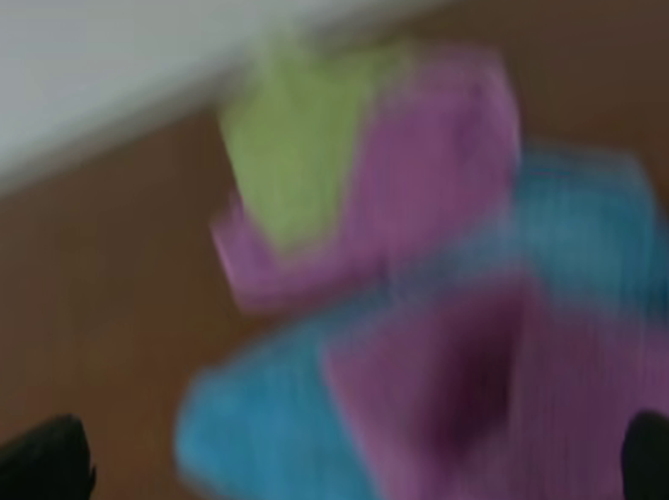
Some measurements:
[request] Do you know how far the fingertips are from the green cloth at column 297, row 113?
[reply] around 33.3 centimeters
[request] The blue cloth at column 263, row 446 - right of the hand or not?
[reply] no
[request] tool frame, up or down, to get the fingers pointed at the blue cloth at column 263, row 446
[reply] down
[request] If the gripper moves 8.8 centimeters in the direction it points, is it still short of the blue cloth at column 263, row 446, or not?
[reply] yes
